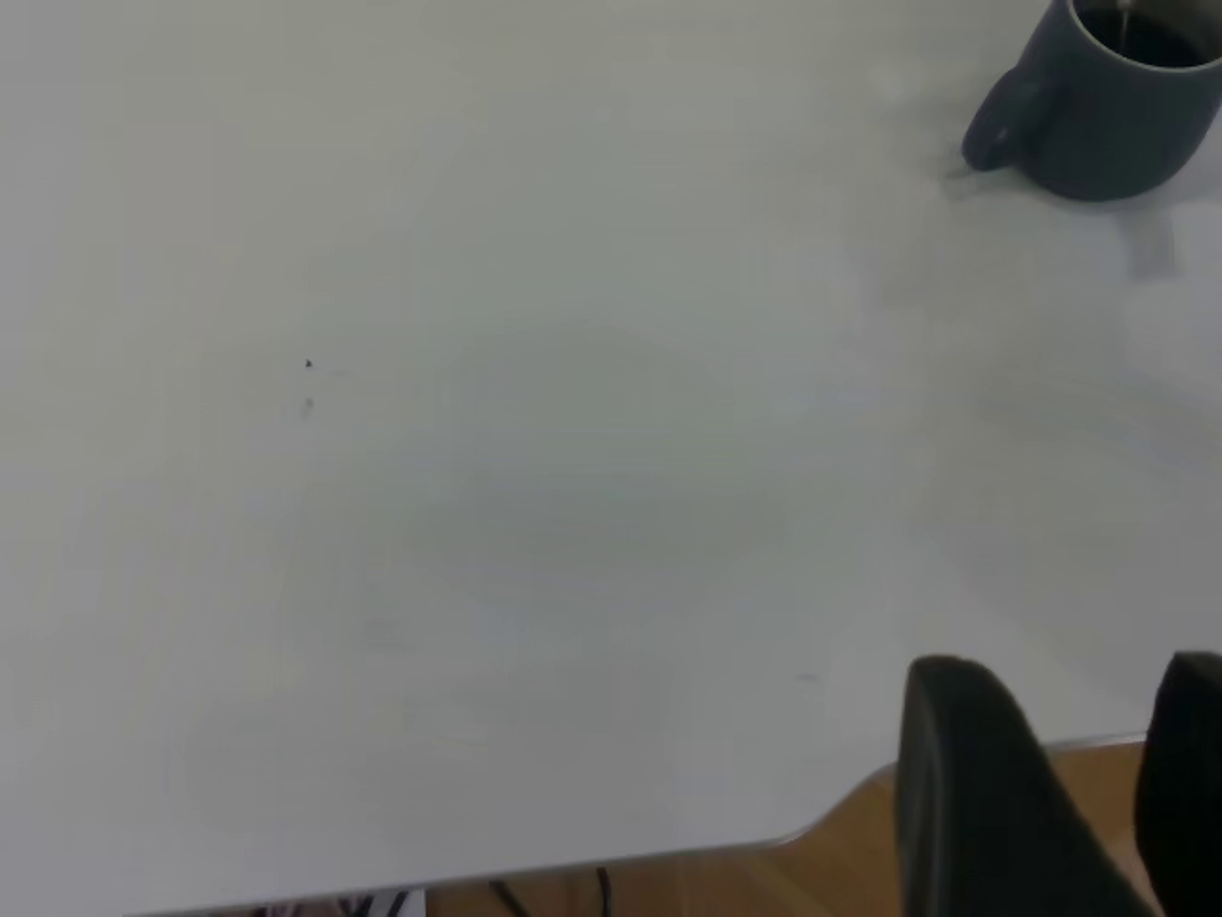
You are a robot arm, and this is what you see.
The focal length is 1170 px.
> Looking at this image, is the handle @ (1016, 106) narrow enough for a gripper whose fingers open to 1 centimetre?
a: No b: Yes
a: No
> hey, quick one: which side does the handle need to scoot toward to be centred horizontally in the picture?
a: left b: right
a: left
